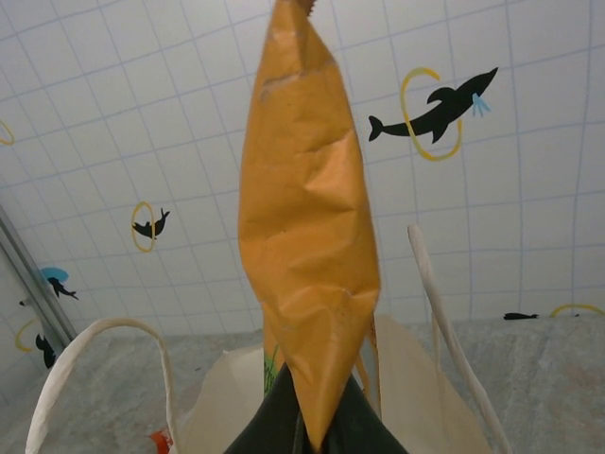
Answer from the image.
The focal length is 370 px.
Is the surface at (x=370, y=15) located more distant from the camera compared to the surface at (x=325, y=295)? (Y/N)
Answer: Y
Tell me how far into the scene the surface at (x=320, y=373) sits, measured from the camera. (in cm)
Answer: Roughly 6.5cm from the viewpoint.
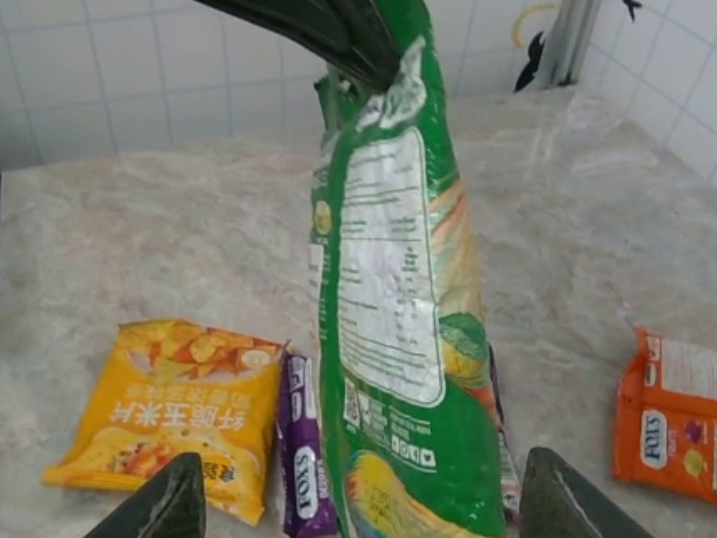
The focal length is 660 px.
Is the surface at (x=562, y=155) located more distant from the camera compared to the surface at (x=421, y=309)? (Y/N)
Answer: Y
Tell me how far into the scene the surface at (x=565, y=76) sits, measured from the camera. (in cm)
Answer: Roughly 89.0cm from the viewpoint.
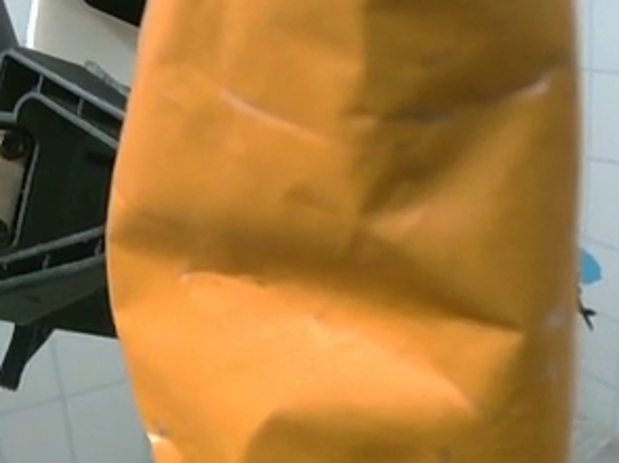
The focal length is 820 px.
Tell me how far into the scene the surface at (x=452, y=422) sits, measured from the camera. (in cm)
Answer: Roughly 6.0cm from the viewpoint.
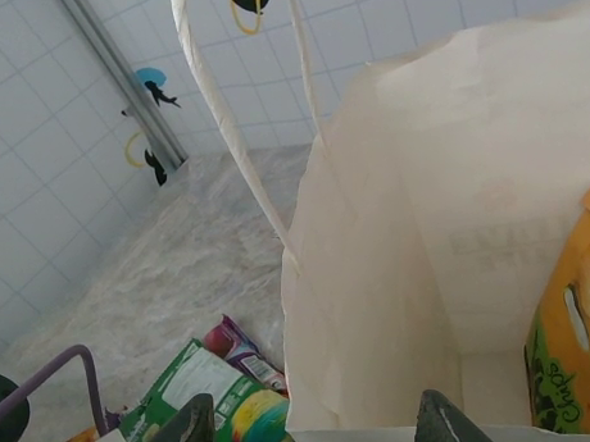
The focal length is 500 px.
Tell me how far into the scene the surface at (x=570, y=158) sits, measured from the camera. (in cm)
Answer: Roughly 26.9cm from the viewpoint.
